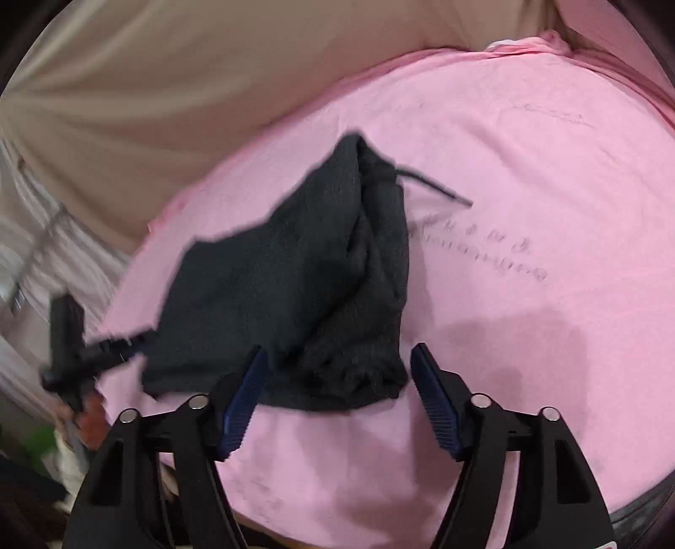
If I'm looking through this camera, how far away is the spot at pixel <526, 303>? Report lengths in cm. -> 10.6cm
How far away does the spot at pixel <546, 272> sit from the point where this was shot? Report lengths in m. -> 0.107m
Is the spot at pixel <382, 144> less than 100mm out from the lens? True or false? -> False
